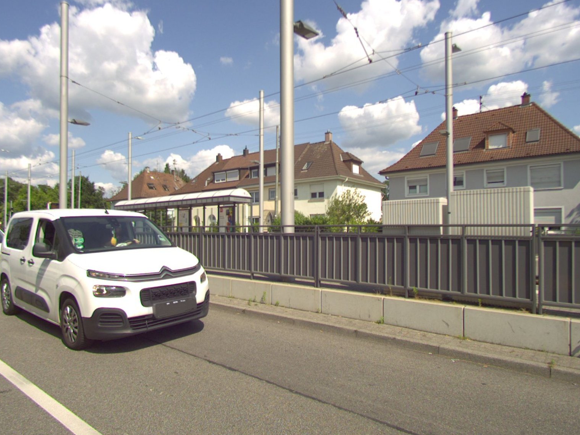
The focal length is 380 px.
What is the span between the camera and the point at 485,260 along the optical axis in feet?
15.2

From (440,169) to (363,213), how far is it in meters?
6.77

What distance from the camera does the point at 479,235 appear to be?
15.3 ft

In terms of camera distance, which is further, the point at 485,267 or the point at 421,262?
the point at 421,262

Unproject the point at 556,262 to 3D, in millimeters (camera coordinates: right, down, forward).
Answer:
(2813, 461, 4245)

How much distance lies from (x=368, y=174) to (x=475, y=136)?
13.3 meters

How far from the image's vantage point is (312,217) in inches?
1471

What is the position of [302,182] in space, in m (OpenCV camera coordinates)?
(1.16, -3.36, 37.57)

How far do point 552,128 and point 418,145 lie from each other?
30.2 ft

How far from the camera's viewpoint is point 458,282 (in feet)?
15.8

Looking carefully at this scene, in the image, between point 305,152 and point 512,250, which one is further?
point 305,152

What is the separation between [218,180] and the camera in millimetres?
46668

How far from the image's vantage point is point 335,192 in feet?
117

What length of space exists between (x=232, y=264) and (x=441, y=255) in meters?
3.79

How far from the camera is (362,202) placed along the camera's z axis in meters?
33.8

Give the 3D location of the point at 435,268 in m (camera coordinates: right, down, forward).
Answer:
(1.85, 0.64, 4.98)

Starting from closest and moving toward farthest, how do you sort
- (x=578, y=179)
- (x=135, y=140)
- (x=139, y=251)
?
(x=139, y=251), (x=578, y=179), (x=135, y=140)

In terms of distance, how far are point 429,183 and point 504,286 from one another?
2777cm

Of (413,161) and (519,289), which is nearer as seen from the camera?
(519,289)

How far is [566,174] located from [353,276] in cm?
2636

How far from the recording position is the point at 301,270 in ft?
20.1

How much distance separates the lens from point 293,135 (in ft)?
22.0

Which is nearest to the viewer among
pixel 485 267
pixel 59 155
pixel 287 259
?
pixel 485 267
